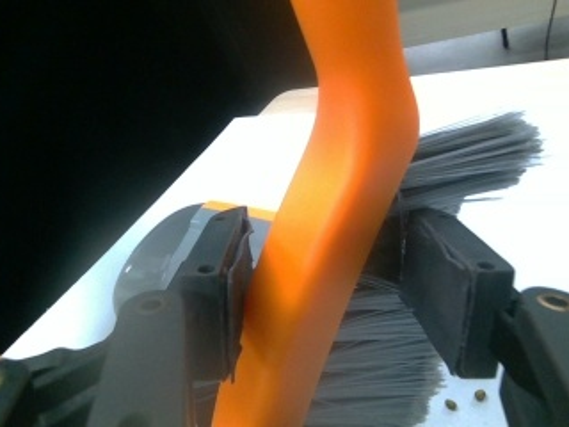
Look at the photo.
[request] Need depth of the point at <342, 198> from the camera. Report lengths in centimeters. Tell me briefly.
[reply] I'd estimate 7.9 cm.
[request] What is the distance between the camera and the dustpan seen at <157, 248>, in centimeters? Tell me briefly.
[reply] Its depth is about 36.9 cm.
[request] Which of these two is further from the camera: the point at <120, 137>, the point at <479, 175>? Tell me briefly.
[reply] That would be the point at <120, 137>.
[request] If I drew a straight line from the brush seen at <344, 178> to the dustpan seen at <157, 248>, how long would it be, in centimeters? Tell me briefly.
[reply] Roughly 32.1 cm.
[request] Say the depth of the brush seen at <344, 178>. Report lengths in centimeters. Tell me briefly.
[reply] It's 7.9 cm away.
[request] How distant is the point at <479, 175> from the point at <342, 198>, in centimeters? Tell me briefly.
[reply] Close to 4.0 cm.
